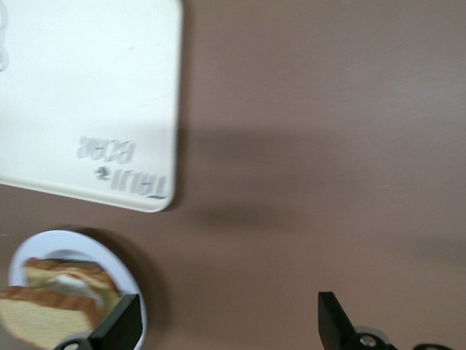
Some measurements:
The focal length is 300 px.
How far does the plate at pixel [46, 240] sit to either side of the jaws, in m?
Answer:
Left by 0.267 metres.
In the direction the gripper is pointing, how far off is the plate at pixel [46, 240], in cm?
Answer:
24.5 centimetres.
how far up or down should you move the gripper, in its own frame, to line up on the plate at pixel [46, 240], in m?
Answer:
Down by 0.041 metres.
